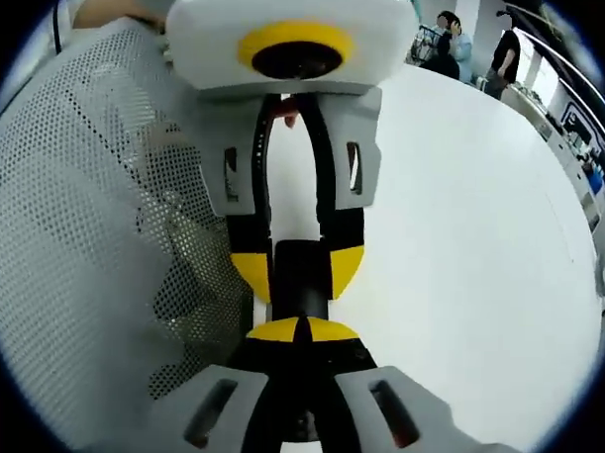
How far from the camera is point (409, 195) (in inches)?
7.84

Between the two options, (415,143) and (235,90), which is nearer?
(235,90)

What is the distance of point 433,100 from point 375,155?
15.89 inches

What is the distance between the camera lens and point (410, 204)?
19.4 cm

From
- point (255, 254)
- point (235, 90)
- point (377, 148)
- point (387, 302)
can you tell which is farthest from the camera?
point (387, 302)

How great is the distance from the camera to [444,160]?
0.226 meters

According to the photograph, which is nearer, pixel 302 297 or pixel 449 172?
pixel 302 297

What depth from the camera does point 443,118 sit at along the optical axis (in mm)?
283

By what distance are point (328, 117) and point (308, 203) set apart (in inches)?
4.44

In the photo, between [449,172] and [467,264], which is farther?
[449,172]

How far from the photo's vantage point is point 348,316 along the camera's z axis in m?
0.147

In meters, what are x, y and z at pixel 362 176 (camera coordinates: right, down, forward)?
(0.031, -0.026, 0.103)

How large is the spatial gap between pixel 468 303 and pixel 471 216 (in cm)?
10.4

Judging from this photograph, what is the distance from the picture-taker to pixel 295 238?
17.7cm

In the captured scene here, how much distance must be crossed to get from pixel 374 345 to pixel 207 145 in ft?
0.567

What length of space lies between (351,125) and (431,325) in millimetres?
165

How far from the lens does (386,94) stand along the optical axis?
0.313 m

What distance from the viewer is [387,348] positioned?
13.2 cm

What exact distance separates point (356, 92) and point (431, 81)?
0.564 meters

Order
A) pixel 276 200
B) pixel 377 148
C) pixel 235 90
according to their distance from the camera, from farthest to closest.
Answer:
pixel 276 200, pixel 377 148, pixel 235 90

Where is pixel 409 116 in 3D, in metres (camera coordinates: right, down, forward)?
(0.178, -0.183, 0.277)

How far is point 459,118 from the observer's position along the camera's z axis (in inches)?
11.49

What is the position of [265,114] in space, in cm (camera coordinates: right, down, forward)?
(-1.8, -5.6, 9.2)
